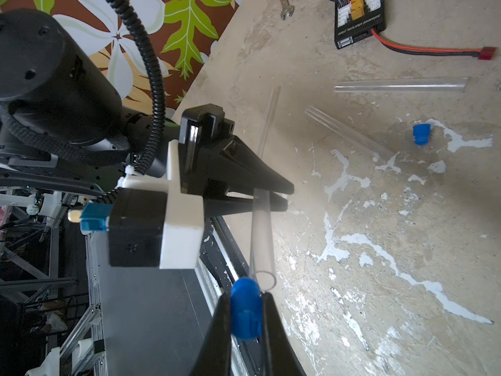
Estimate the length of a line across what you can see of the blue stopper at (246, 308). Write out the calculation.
Real span ~ 1.2 cm
Edge pixels: (230, 308), (261, 308)
Apparent span = 261 - 230 = 31 px
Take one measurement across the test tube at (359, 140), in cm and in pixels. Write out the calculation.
Real span ~ 14.7 cm
Edge pixels: (305, 109), (389, 158)
Apparent span = sqrt((389 - 305)**2 + (158 - 109)**2) = 97 px
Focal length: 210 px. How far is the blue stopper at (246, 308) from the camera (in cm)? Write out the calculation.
Depth = focal length * real span / apparent span = 210 * 1.2 / 31 = 8.1 cm
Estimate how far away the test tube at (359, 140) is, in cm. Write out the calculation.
Depth = focal length * real span / apparent span = 210 * 14.7 / 97 = 31.8 cm
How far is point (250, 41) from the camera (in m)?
0.488
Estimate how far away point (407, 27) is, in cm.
28.7
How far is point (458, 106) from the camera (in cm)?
23.8
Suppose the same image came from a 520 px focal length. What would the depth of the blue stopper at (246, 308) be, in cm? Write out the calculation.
Depth = focal length * real span / apparent span = 520 * 1.2 / 31 = 20.1 cm
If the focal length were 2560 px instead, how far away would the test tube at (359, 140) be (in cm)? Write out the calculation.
Depth = focal length * real span / apparent span = 2560 * 14.7 / 97 = 388.0 cm
